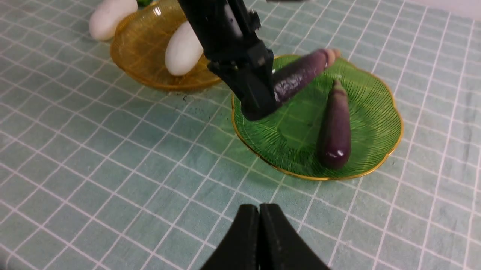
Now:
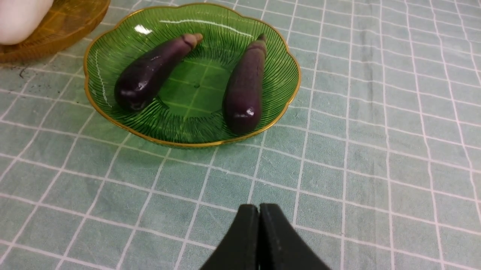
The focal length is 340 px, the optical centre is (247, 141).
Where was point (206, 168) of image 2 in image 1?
[310, 197]
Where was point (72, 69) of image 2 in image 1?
[219, 97]
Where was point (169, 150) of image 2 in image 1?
[283, 177]
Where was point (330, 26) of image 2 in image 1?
[437, 83]
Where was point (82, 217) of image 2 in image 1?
[218, 215]
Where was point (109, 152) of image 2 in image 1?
[241, 172]
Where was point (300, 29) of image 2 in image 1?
[408, 83]
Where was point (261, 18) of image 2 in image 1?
[373, 69]
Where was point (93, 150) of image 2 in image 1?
[229, 166]
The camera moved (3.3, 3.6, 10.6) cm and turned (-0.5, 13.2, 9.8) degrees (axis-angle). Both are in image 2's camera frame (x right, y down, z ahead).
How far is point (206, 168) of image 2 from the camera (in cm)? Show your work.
Same point in image 1: (310, 197)
Lens distortion: small
Corrected for the turn = (310, 197) rotated by (0.5, -13.2, -9.8) degrees = (239, 188)
Shift in x = 239 - 206 = 33 px
Pixels from centre = 239 - 247 = -8 px
Depth = (focal length × move right - pixels from centre × move ahead) / shift = (340 × 3.3 - (-8) × 10.6) / 33 = (1122 - (-84.8)) / 33 = 1206.8 / 33 = 36.6 cm
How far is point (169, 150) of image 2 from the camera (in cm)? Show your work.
Same point in image 1: (283, 177)
Lens distortion: small
Corrected for the turn = (283, 177) rotated by (0.5, -13.2, -9.8) degrees = (210, 174)
Shift in x = 210 - 169 = 41 px
Pixels from centre = 210 - 247 = -37 px
Depth = (focal length × move right - pixels from centre × move ahead) / shift = (340 × 3.3 - (-37) × 10.6) / 41 = (1122 - (-392.2)) / 41 = 1514.2 / 41 = 36.9 cm
